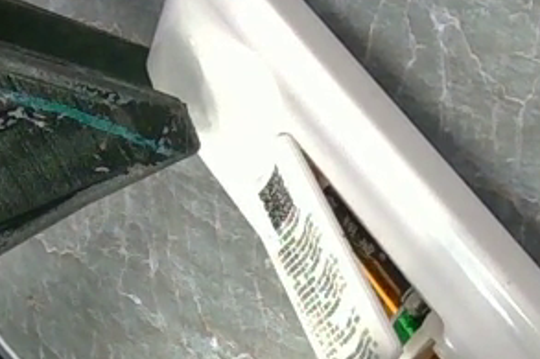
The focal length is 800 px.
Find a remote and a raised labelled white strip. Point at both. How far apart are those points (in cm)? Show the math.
Remote: at (406, 223), depth ≈ 15.5 cm
Raised labelled white strip: at (316, 269), depth ≈ 16.4 cm
Difference in the image plane ≈ 2.0 cm
Depth difference = 16.4 - 15.5 = 0.9 cm
Distance = √(difference in the image plane² + depth difference²) = √(2.0² + 0.9²) = 2.2 cm
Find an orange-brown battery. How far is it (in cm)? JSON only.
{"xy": [391, 297], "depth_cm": 16.0}
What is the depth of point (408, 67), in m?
0.168
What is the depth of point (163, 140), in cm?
17.8
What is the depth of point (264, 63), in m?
0.169
